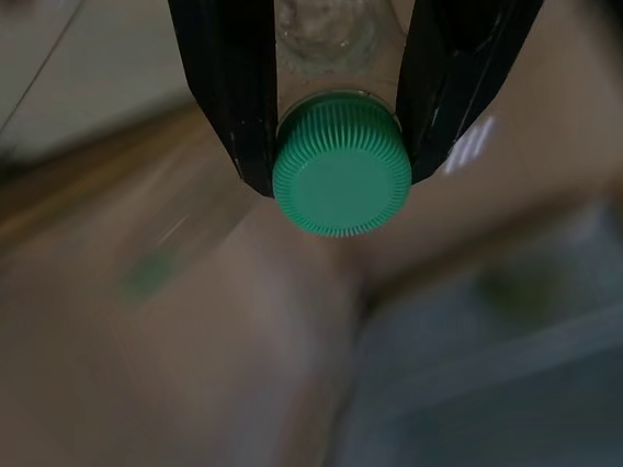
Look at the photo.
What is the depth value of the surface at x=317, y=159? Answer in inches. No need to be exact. 3 inches
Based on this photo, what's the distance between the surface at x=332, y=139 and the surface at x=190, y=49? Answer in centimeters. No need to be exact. 3 centimeters
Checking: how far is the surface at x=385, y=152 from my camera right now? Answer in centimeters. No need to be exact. 8 centimeters
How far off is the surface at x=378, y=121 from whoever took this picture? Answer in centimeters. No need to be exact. 8 centimeters
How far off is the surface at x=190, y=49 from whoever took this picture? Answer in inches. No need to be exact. 3 inches
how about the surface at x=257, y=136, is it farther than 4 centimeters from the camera yes
